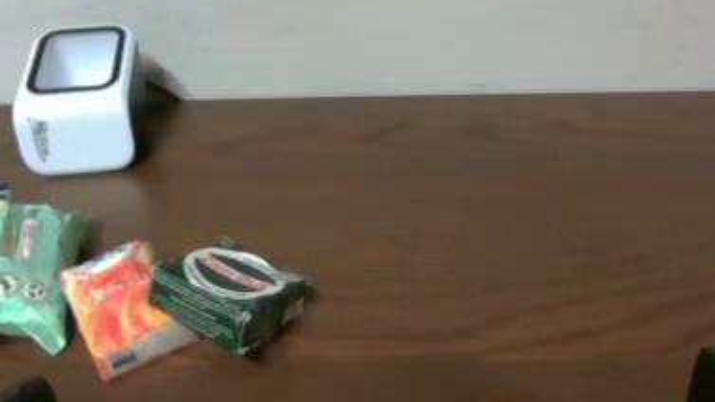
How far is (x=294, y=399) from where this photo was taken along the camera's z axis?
0.993 feet

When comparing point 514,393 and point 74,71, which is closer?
point 514,393

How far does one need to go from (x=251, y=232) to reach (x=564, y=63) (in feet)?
1.182

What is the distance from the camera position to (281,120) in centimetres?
57.5

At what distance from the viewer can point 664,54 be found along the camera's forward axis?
0.592m

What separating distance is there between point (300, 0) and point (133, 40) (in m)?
0.154

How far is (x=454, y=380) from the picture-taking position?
1.018 feet

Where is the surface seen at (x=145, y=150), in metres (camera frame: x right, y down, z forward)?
(-0.183, -0.043, 0.530)

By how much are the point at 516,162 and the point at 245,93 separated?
0.930 ft

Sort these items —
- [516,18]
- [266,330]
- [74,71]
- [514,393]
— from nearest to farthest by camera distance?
[514,393]
[266,330]
[74,71]
[516,18]

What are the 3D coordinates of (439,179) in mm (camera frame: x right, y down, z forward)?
(63, -17, 477)

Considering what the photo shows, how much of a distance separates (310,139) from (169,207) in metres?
0.143

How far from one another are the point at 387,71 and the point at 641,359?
14.78 inches

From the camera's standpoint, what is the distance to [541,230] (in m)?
0.417

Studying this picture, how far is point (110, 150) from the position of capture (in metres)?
0.491

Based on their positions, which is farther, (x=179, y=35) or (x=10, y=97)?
(x=10, y=97)

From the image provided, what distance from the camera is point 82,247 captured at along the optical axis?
1.356 feet

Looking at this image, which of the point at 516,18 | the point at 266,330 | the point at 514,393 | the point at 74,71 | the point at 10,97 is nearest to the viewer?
the point at 514,393

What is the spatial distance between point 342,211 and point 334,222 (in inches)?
0.58

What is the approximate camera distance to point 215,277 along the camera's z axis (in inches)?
12.65

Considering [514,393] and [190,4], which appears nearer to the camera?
[514,393]

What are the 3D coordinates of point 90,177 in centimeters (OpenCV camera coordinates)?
(-21.5, -1.9, 49.4)

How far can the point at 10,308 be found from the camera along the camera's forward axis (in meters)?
0.325
